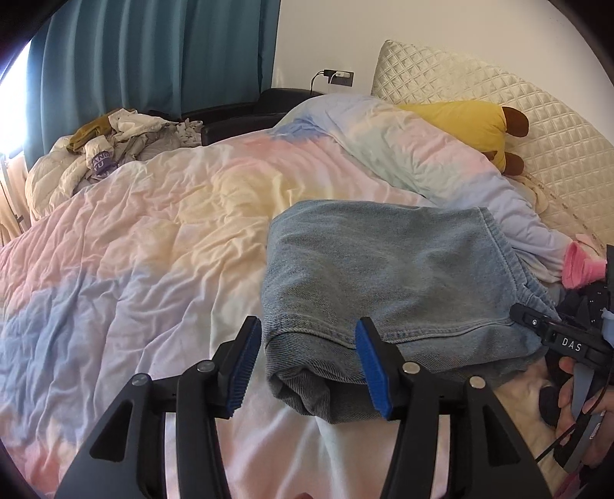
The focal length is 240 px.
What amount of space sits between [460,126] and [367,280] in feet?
1.849

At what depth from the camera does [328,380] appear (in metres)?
0.138

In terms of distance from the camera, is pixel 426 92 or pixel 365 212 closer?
pixel 365 212

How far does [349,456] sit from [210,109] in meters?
1.680

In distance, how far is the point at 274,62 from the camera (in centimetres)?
120.5

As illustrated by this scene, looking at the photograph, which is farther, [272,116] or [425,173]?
[272,116]

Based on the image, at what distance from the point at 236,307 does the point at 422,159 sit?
18.24 inches

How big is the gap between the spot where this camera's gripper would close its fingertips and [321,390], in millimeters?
47

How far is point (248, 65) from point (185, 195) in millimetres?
1444

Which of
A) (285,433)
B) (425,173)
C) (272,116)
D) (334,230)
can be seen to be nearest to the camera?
(285,433)

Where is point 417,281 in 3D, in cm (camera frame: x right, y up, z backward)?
(10.0, -1.7, -19.5)

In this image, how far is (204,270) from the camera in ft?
0.903

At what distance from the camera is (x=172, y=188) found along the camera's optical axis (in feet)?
1.293

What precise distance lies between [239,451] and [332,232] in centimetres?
21.0

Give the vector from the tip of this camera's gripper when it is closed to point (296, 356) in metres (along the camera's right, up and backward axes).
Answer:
(-0.005, -0.016, 0.010)

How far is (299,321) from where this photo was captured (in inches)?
5.29

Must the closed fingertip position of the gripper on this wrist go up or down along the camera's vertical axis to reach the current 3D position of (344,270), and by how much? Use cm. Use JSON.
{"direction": "up", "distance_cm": 2.8}

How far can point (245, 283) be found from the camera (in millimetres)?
269

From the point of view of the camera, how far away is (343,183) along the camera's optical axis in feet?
1.452

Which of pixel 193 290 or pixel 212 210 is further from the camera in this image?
pixel 212 210

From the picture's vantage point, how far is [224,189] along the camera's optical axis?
391mm

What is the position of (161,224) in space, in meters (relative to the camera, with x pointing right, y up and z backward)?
(-0.235, 0.062, -0.328)

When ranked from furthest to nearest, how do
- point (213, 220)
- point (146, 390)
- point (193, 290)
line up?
1. point (213, 220)
2. point (193, 290)
3. point (146, 390)

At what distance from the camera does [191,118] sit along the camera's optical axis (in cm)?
113.0

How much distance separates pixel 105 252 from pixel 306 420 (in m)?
0.366

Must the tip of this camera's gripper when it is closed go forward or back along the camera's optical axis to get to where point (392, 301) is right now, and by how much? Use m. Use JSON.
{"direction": "forward", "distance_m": 0.043}

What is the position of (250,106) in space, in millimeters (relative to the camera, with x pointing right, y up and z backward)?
(-380, 1075, -1335)
